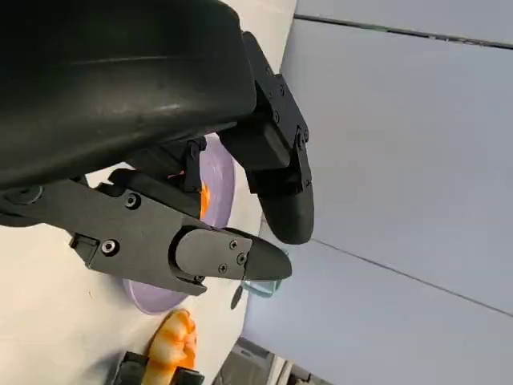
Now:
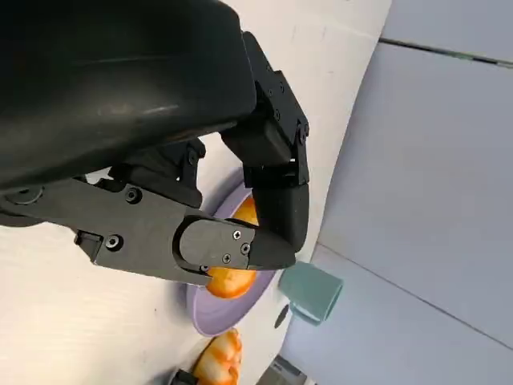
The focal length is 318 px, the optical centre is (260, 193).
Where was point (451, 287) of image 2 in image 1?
[386, 242]
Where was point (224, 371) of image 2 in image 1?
[177, 351]
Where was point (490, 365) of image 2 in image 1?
[424, 306]
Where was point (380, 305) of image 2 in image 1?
[327, 270]
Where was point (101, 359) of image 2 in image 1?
[30, 346]
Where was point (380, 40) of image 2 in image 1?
[295, 16]
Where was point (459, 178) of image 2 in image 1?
[380, 140]
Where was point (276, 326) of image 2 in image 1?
[232, 307]
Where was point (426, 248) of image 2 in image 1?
[360, 209]
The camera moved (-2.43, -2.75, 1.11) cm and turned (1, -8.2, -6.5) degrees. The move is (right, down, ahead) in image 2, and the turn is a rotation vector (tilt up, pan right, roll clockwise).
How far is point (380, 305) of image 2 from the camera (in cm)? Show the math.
In image 1: (327, 270)
Lens distortion: small
Corrected for the turn = (327, 270) rotated by (-1, 8.2, 6.5) degrees = (367, 289)
Disparity in y = 289 - 305 = -16 px
Pixels from centre = 289 - 193 = 96 px
Depth = (focal length * move down - pixels from centre * move ahead) / disparity = (318 * (-2.75) - 96 * 1.11) / (-16) = (-874.5 - 106.56) / (-16) = -981.06 / (-16) = 61.3 cm
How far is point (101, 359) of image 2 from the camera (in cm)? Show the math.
In image 1: (30, 346)
Lens distortion: small
Corrected for the turn = (30, 346) rotated by (-1, 8.2, 6.5) degrees = (78, 316)
Disparity in y = 316 - 359 = -43 px
Pixels from centre = 316 - 193 = 123 px
Depth = (focal length * move down - pixels from centre * move ahead) / disparity = (318 * (-2.75) - 123 * 1.11) / (-43) = (-874.5 - 136.53) / (-43) = -1011.03 / (-43) = 23.5 cm
